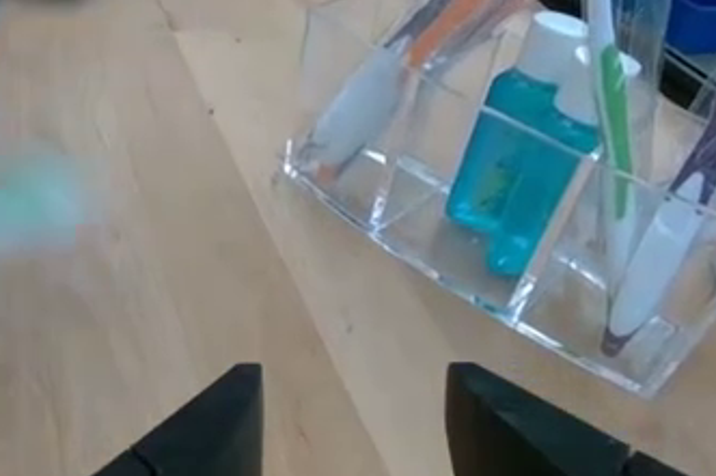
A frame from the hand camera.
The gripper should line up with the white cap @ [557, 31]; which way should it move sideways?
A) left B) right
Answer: B)
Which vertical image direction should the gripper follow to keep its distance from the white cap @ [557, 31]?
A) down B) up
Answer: A)
